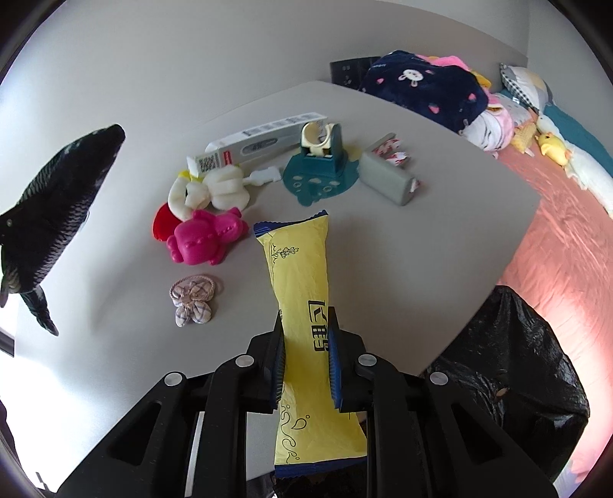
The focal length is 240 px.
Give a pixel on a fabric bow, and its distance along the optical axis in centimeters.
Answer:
[191,299], 15.8 centimeters

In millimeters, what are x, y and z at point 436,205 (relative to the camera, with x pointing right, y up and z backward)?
(117, 47, -187)

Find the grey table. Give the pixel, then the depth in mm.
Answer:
[441,237], 170 mm

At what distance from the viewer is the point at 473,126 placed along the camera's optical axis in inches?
15.98

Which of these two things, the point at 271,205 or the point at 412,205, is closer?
the point at 412,205

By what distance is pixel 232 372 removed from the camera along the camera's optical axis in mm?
70

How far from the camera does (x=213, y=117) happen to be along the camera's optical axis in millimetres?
372

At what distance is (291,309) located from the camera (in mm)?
105

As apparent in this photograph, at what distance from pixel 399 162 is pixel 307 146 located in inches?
3.56

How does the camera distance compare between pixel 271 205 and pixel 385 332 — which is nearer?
pixel 385 332

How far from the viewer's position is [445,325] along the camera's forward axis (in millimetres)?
135

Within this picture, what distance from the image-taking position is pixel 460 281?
0.486 feet

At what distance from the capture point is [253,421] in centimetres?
12.1

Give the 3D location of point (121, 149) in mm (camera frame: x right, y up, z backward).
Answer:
(-343, 200, -298)

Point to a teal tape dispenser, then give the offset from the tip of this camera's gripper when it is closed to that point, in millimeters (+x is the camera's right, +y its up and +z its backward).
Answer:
(321, 161), offset (13, 129, -84)

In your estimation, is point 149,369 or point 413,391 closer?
point 413,391

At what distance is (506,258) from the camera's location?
0.149 metres

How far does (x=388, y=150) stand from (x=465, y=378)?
394 mm

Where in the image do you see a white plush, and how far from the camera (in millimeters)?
[215, 188], 191 millimeters

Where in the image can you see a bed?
(566, 215)

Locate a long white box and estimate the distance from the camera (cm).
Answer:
(264, 137), 21.9 cm

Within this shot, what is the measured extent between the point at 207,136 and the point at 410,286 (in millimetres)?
373

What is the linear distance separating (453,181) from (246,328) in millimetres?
237
